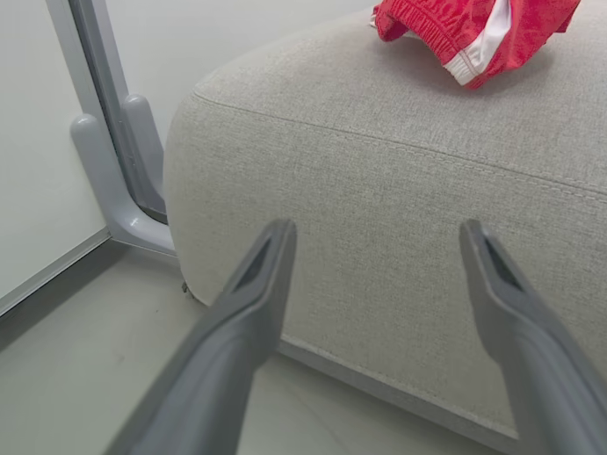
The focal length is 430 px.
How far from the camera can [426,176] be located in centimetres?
27.5

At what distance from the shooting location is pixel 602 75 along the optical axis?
291 millimetres

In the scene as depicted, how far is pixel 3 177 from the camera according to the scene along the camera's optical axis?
0.549 meters

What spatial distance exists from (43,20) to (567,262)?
0.595 metres

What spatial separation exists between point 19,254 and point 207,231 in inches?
12.18

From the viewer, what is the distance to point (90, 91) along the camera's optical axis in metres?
0.606

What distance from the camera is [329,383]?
0.532 meters

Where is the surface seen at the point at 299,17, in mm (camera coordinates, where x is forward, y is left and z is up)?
(926, 7, 457)

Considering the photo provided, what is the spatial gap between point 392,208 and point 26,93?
0.468 metres

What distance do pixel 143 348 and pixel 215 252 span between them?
0.259 meters

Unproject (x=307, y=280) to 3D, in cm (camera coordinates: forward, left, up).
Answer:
(36.6, -0.5, -4.4)

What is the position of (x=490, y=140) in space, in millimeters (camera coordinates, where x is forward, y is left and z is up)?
(263, -122, 57)

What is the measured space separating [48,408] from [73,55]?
0.417 metres

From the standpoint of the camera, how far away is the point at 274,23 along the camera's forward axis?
2.832ft

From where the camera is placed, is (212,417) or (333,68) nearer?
(212,417)

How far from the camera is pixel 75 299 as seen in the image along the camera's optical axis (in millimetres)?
691

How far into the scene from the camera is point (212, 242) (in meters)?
0.420

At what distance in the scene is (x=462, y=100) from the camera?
0.949ft

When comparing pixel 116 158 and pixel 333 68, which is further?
pixel 116 158

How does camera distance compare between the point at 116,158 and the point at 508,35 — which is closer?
the point at 508,35

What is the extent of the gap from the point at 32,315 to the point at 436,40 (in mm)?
654

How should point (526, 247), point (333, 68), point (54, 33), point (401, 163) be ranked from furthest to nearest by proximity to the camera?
point (54, 33), point (333, 68), point (401, 163), point (526, 247)

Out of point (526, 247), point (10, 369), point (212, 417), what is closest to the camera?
point (212, 417)
